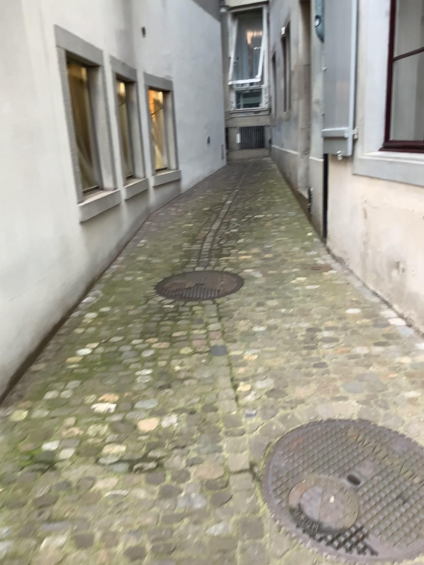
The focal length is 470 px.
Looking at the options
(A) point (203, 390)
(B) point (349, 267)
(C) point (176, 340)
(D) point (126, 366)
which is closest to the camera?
(A) point (203, 390)

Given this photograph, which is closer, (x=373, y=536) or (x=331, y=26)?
(x=373, y=536)

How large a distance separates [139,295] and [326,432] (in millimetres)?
2055

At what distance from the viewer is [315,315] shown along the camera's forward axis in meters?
3.22

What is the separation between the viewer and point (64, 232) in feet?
11.2

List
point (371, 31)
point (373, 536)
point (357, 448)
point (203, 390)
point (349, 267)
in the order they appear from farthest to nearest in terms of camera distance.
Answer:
point (349, 267) > point (371, 31) > point (203, 390) > point (357, 448) > point (373, 536)

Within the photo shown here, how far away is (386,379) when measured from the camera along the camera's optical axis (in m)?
2.46

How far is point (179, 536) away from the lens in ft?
5.59

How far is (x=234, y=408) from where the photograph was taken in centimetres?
235

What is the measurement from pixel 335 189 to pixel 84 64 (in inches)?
95.9

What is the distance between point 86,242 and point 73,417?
1.85 meters

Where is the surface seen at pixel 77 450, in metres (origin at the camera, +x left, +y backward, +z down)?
(0.62, -2.16, 0.80)

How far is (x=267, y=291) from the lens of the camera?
3680 millimetres

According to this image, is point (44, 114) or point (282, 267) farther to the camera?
point (282, 267)

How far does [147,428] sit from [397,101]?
2.91 metres

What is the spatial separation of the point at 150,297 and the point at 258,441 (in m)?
1.84

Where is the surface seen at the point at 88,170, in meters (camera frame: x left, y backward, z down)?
(1.05, -4.02, -0.91)

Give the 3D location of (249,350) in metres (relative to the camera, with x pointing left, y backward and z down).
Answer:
(-0.23, -2.86, 0.45)

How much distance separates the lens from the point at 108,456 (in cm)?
211

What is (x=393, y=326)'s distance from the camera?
301 centimetres

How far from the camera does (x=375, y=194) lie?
3.36m

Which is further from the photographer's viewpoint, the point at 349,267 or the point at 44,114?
the point at 349,267

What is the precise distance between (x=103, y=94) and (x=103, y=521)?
12.6ft
